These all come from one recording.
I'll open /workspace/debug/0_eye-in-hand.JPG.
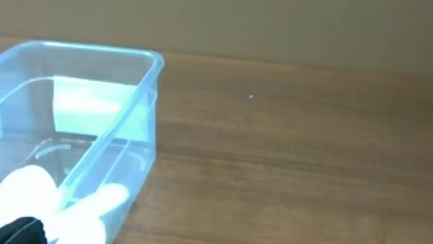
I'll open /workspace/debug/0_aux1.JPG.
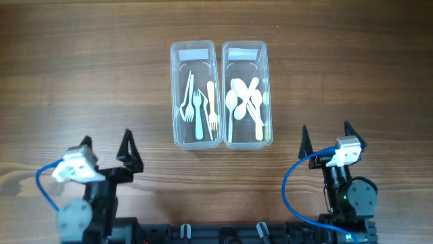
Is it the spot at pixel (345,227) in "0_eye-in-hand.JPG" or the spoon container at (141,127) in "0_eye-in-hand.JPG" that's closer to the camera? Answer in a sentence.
The closer one is the spot at pixel (345,227) in "0_eye-in-hand.JPG".
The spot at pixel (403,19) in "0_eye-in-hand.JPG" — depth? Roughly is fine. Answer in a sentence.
The depth is 56 centimetres.
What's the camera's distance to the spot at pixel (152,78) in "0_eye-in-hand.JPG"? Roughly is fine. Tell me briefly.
37 centimetres.
